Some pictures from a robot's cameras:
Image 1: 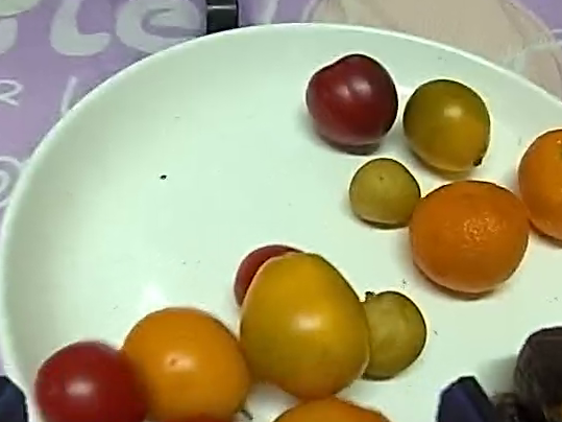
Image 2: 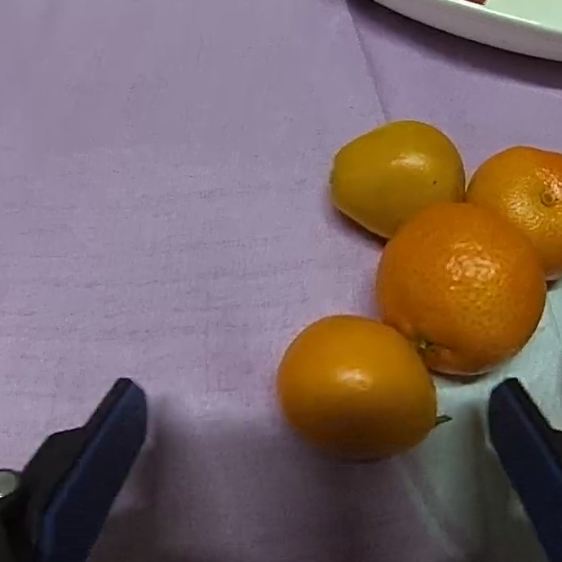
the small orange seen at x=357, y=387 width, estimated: 4 cm
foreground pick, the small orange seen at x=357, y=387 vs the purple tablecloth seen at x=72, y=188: the small orange
